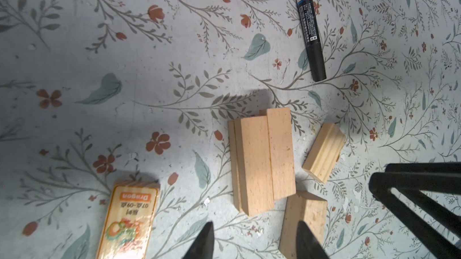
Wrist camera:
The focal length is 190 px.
Operator: If the labelled tan block at pixel (323,154) were slid sideways to the farther side edge of the photo, which edge would it reach, right or left?
Robot: left
Operator: In photo terms, if a rope tied to the labelled tan block at pixel (323,154) is pulled rightwards, does the labelled tan block at pixel (323,154) move toward the centre or away from the centre?
Robot: away from the centre
